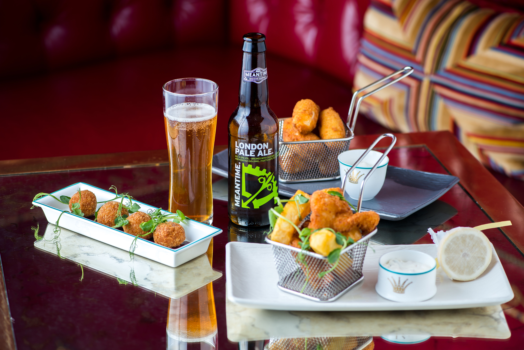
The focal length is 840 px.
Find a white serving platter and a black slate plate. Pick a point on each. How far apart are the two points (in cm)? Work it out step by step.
White serving platter: pixel (362, 296), depth ~ 86.3 cm
Black slate plate: pixel (390, 196), depth ~ 111.1 cm
Gap across the image ~ 11.9 cm
Depth gap = 111.1 - 86.3 = 24.8 cm
Distance = sqrt(gap across the image**2 + depth gap**2) = sqrt(11.9**2 + 24.8**2) = 27.5 cm
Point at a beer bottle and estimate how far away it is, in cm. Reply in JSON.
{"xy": [252, 141], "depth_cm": 97.5}
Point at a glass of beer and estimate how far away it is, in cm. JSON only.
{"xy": [191, 145], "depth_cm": 99.7}
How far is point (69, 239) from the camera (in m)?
0.99
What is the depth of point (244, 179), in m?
0.99
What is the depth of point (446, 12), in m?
1.51
